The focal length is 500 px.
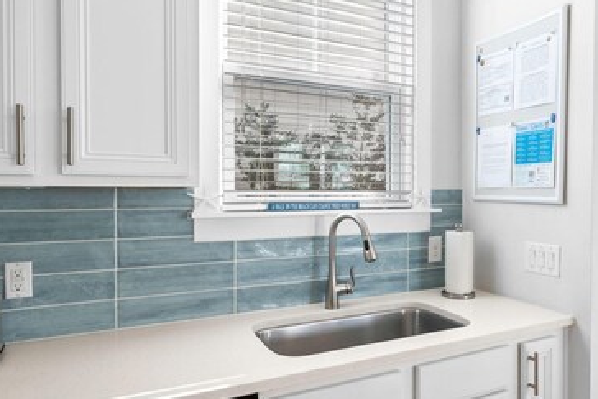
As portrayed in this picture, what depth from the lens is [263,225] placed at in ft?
6.47

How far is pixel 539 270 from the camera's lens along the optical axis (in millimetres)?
1903

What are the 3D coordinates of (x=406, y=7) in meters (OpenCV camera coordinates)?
(0.49, -0.87, 2.23)

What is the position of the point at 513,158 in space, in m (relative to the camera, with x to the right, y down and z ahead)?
(0.91, -0.17, 2.02)

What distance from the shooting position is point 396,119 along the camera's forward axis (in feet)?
7.41

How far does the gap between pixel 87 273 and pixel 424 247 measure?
137 cm

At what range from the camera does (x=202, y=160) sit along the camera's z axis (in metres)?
1.88

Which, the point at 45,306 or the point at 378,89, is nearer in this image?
the point at 45,306

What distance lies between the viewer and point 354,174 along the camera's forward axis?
2187 mm

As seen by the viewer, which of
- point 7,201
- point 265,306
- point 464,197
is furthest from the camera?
point 464,197

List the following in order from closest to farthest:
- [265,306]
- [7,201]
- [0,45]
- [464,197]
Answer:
[0,45]
[7,201]
[265,306]
[464,197]

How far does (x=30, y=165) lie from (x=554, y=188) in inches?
67.4

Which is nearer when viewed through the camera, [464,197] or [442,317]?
[442,317]

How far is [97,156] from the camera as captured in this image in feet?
4.75

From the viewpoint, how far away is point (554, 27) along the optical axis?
181cm

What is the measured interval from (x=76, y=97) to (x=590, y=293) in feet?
5.77

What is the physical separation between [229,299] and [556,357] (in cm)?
122

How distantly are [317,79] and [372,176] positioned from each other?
0.48 metres

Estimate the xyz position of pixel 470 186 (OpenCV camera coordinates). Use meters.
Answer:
(0.81, -0.06, 2.28)

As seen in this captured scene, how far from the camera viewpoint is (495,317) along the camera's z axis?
177cm

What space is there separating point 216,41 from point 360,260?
41.0 inches

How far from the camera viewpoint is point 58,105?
1.42 m
